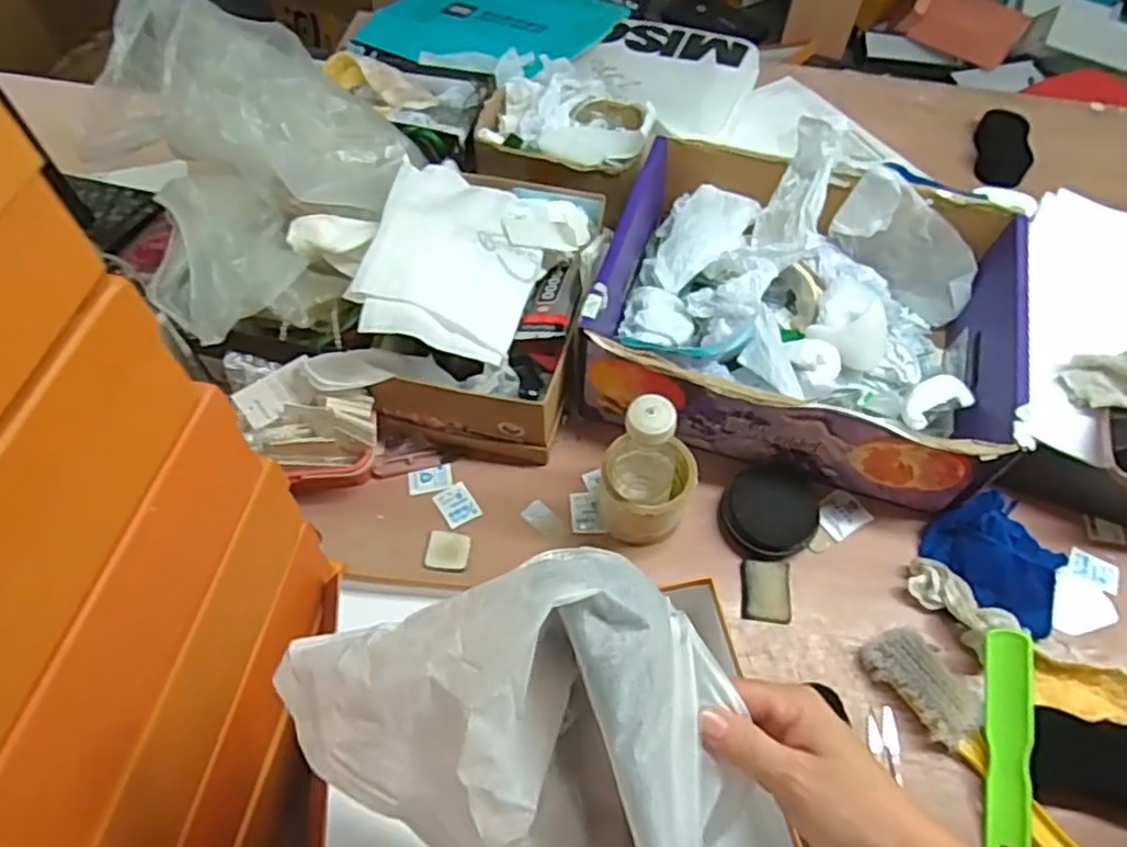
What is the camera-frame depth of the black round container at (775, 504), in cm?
73.8
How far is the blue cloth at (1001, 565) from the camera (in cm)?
70.5
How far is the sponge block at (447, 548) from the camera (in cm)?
73.0
